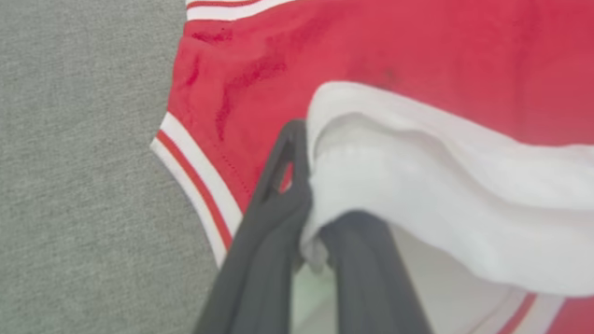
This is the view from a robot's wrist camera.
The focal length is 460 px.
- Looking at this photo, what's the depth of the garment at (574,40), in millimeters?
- Its depth is about 227 mm.
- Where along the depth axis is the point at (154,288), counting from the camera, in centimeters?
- It's roughly 17.9 cm from the lens.
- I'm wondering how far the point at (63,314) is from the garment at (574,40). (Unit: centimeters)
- I'd say 26.6 cm.
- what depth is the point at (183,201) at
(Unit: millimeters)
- Somewhere near 194 mm.
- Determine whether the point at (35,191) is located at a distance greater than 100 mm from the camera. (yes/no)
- Yes
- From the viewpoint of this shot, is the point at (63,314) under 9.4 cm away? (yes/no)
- No
